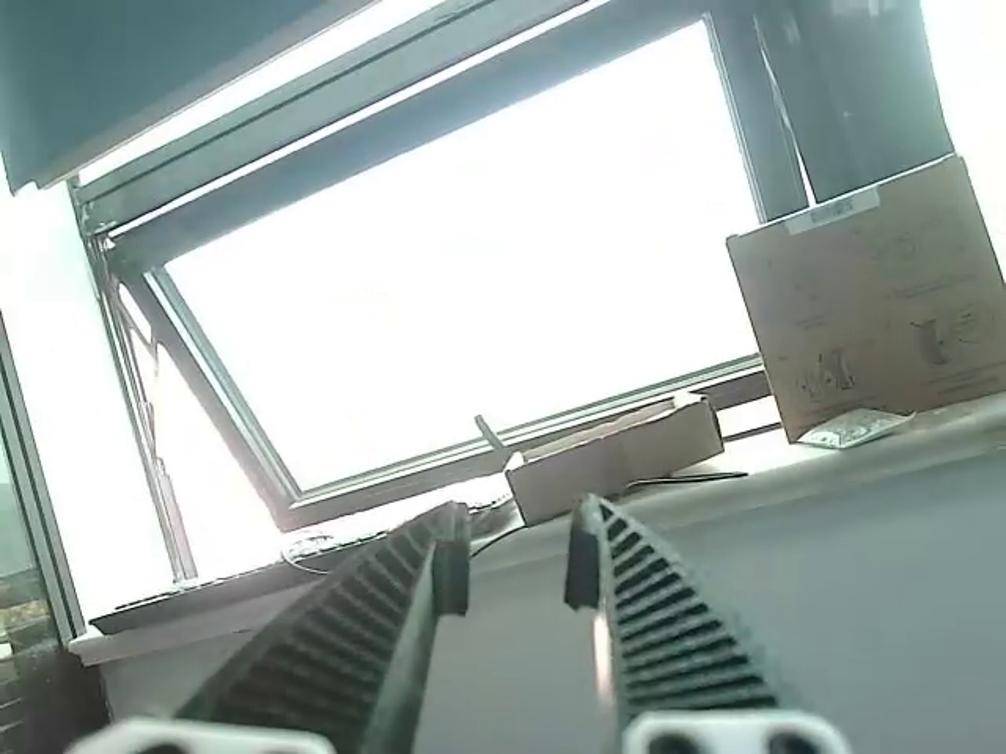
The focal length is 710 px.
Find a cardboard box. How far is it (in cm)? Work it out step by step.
Position in the image: (881, 313)
Endpoints: (841, 196), (913, 412)
Apparent span = √((913 - 841)² + (412 - 196)²) = 228 px
Physical span ≈ 18.4 cm
Depth = focal length × physical span / apparent span = 710 × 18.4 / 228 = 57.3 cm
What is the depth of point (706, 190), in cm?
79.9
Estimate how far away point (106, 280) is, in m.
1.03
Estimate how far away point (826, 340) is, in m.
0.59
